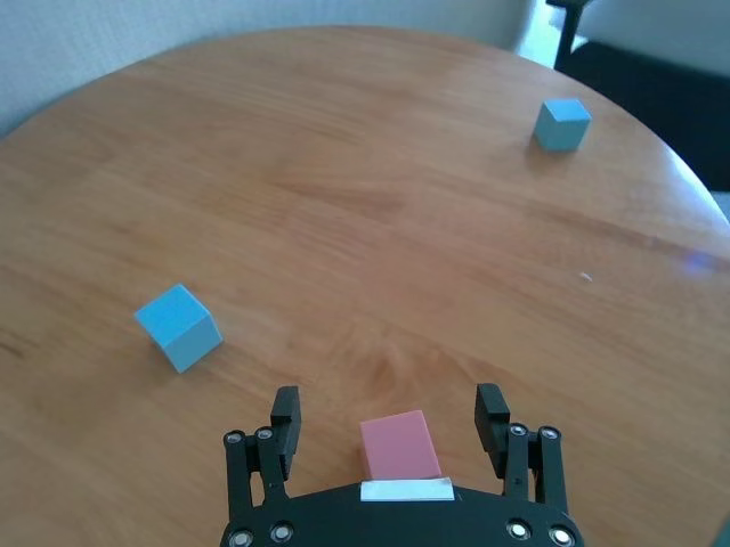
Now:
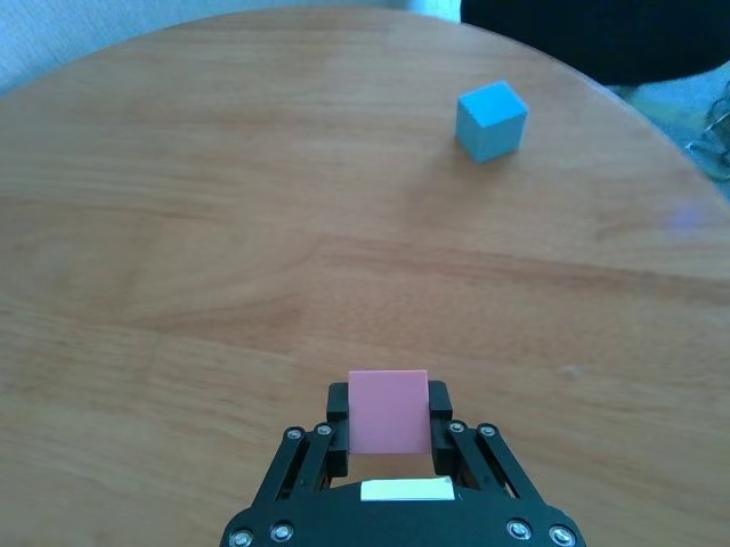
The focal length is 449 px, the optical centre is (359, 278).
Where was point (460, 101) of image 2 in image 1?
[543, 105]
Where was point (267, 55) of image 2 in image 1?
[404, 56]
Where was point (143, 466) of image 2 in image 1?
[277, 262]
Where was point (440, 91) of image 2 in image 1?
[527, 105]
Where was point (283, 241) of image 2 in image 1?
[397, 164]
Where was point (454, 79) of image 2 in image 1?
[539, 100]
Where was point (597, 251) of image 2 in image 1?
[620, 218]
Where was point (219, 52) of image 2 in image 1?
[368, 48]
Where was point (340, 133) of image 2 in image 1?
[449, 113]
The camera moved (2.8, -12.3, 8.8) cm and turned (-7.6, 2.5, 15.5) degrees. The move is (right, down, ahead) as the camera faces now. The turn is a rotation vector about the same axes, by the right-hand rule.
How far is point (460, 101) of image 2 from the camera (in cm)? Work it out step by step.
Same point in image 1: (543, 105)
Lens distortion: small
With the camera's turn undone = (543, 105) rotated by (7.6, -2.5, -15.5) degrees = (469, -8)
Shift in y = -8 - 101 = -109 px
Pixels from centre = -8 - 278 = -286 px
Depth = (focal length * move down - pixels from centre * move ahead) / shift = (449 * (-12.3) - (-286) * 8.8) / (-109) = (-5522.7 - (-2516.8)) / (-109) = -3005.9 / (-109) = 27.6 cm
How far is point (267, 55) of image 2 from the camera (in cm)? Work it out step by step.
Same point in image 1: (404, 56)
Lens distortion: small
With the camera's turn undone = (404, 56) rotated by (7.6, -2.5, -15.5) degrees = (313, -25)
Shift in y = -25 - 55 = -80 px
Pixels from centre = -25 - 278 = -303 px
Depth = (focal length * move down - pixels from centre * move ahead) / shift = (449 * (-12.3) - (-303) * 8.8) / (-80) = (-5522.7 - (-2666.4)) / (-80) = -2856.3 / (-80) = 35.7 cm
